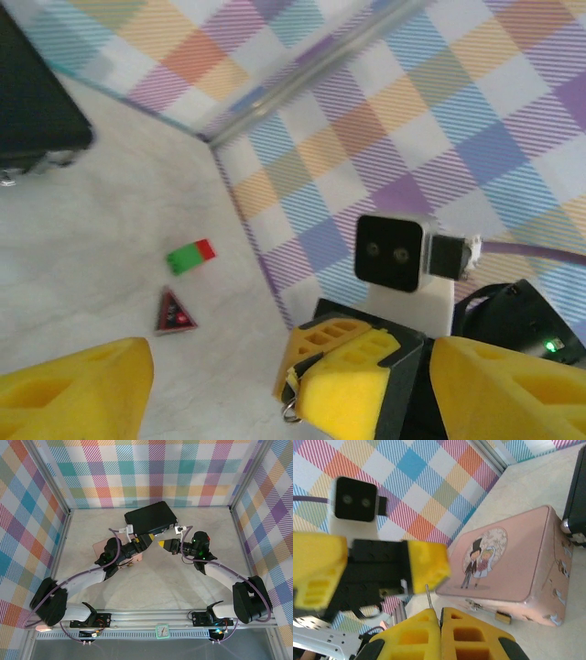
**Question:** The green-and-red block located at (190,255): how far in front of the fingers, along the direction the hand points?
**Answer:** ~35.4 cm

**Question:** Is the green-and-red block located at (190,255) on the gripper's right or left side?
**Answer:** Left

